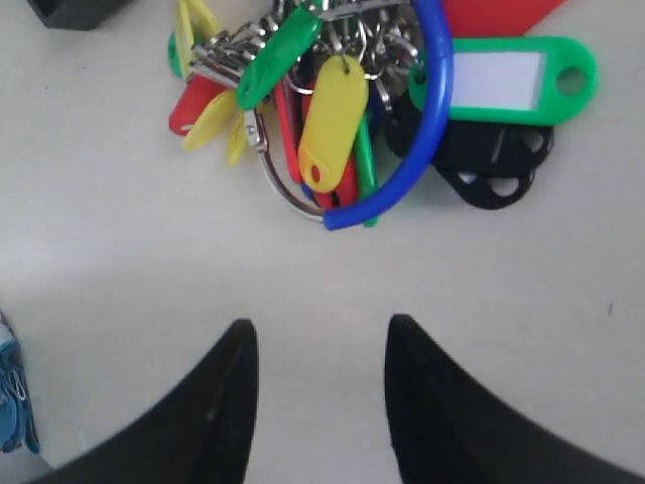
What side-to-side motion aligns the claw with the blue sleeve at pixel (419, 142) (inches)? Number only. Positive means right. 1.1
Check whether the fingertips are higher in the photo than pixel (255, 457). yes
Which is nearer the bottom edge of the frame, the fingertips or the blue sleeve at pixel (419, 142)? the fingertips
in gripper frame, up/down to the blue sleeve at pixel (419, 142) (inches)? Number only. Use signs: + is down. -1.8
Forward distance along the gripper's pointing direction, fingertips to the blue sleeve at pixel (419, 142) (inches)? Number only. 1.3
